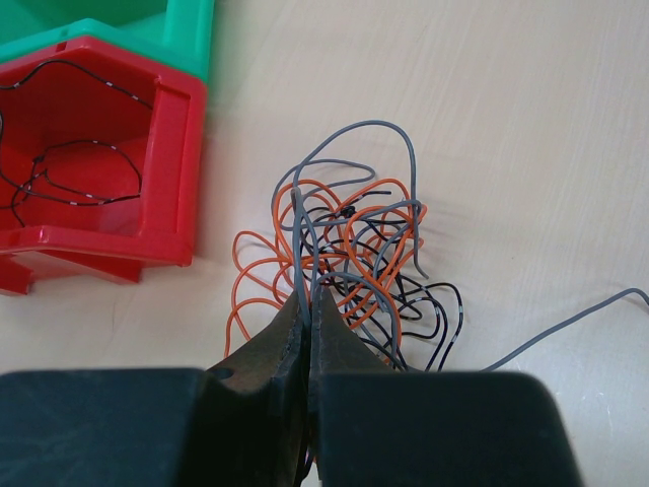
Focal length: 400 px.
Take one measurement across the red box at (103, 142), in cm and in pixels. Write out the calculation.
Actual size: about 13.2 cm
Opposite edges: (103, 43), (103, 277)
Size in the image = 277 - 43 = 234 px
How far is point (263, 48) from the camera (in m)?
0.290
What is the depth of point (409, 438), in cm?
3.0
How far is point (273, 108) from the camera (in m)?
0.269
